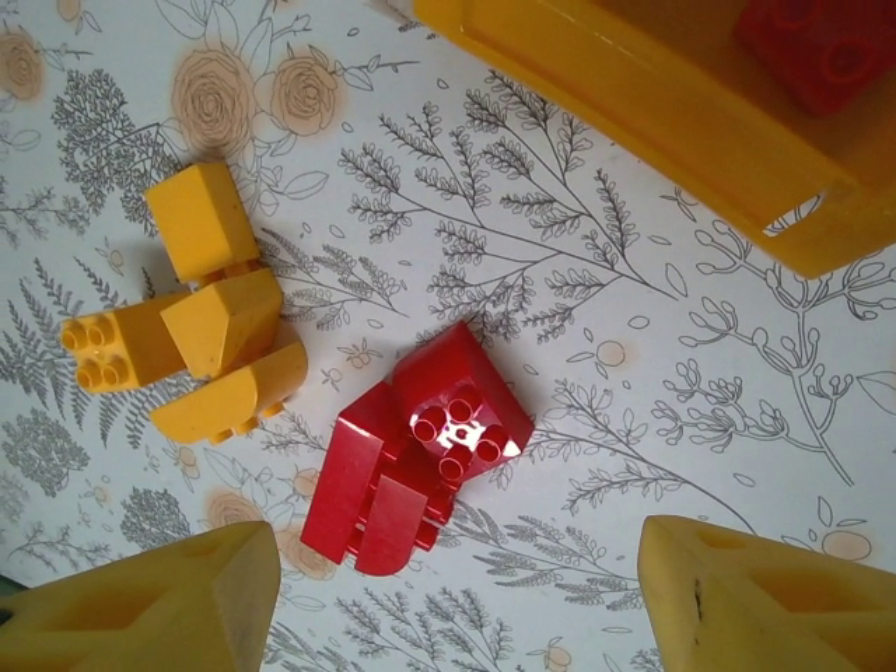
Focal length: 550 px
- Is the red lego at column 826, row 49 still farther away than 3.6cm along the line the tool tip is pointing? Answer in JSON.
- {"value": true}
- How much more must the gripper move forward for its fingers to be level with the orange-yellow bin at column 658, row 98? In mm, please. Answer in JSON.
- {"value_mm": 59}
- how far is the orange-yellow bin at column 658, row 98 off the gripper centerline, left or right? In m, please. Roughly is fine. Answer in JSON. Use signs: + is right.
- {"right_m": 0.04}
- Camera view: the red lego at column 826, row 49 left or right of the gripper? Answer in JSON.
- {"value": "right"}
